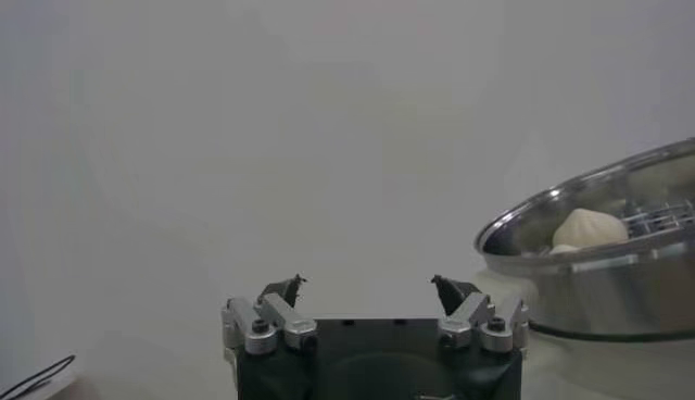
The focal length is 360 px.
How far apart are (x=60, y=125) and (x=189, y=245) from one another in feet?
0.972

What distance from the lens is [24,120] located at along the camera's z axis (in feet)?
1.968

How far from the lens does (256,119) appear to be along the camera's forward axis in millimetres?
604

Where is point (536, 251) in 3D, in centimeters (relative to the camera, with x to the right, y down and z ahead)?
(23.3, 6.2, 44.0)

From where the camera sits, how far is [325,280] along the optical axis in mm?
630

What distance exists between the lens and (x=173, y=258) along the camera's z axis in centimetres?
62.5

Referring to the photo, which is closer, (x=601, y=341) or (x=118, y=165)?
(x=601, y=341)

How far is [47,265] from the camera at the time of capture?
625 mm

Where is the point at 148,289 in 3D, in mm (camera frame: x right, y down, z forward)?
(-357, 156, 631)

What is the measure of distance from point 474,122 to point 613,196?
0.244 meters

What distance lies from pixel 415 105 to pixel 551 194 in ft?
0.847

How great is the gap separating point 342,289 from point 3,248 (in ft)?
1.960

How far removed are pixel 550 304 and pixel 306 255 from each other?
41.3 cm

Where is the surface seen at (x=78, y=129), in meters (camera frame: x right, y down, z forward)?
(-0.461, -0.122, 0.603)

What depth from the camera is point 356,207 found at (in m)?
0.619

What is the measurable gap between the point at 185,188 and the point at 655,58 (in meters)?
0.862

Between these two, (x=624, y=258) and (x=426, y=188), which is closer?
(x=624, y=258)

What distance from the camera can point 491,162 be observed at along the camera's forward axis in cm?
62.1

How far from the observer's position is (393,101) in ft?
1.988

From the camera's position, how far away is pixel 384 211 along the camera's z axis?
0.621 meters

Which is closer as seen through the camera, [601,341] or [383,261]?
[601,341]
